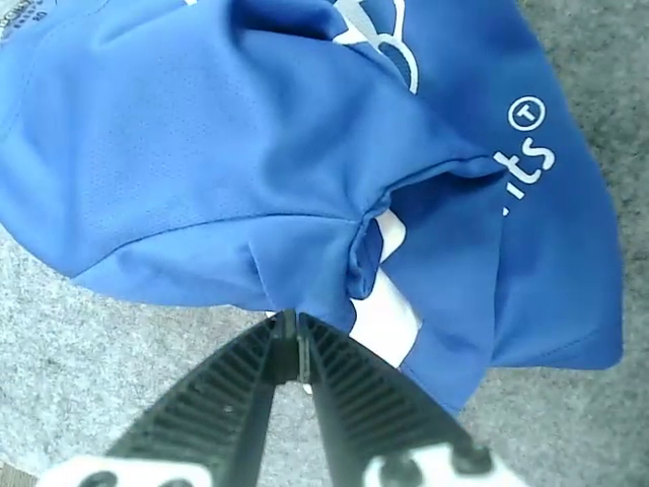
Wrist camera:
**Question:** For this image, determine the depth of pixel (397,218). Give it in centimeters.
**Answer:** 15.6 centimeters

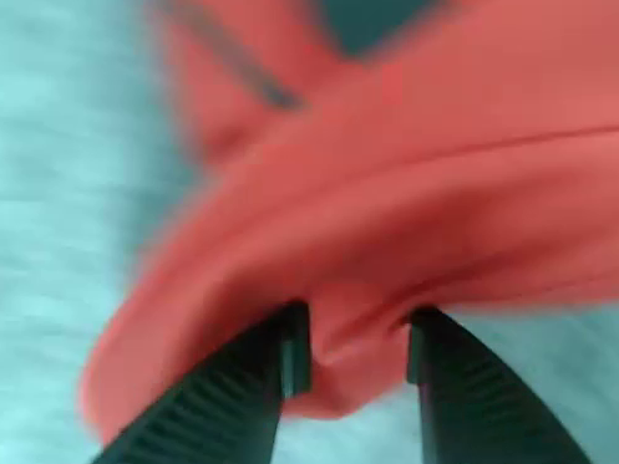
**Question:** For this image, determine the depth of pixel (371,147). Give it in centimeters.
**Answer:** 13.6 centimeters

